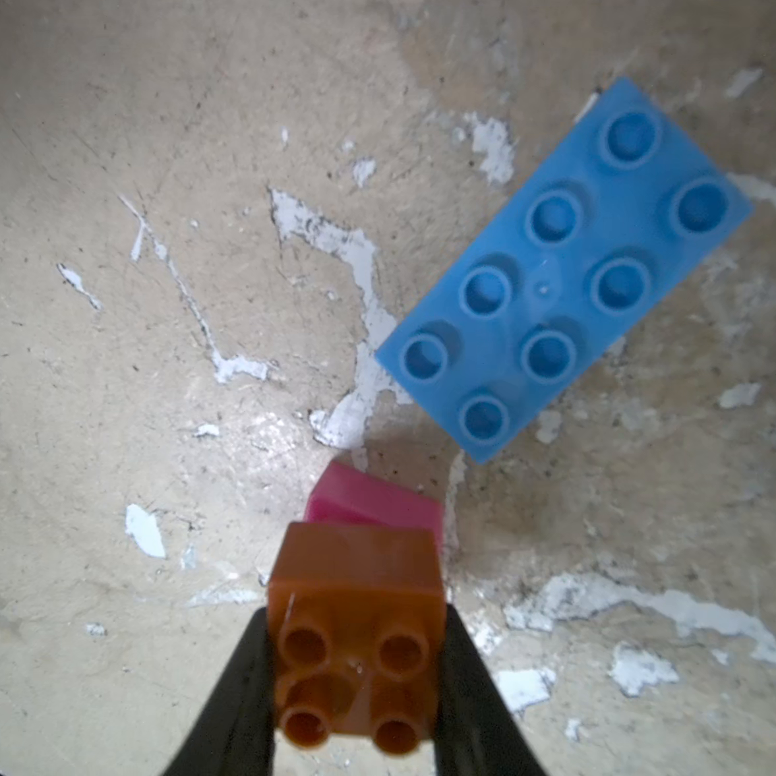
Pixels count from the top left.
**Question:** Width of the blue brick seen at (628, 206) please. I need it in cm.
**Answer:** approx. 3.1 cm

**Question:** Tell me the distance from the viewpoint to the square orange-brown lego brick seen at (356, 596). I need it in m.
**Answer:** approx. 0.078 m

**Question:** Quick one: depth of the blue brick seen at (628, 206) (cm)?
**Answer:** approx. 8.0 cm

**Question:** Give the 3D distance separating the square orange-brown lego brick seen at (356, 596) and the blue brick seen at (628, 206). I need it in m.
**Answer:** approx. 0.081 m

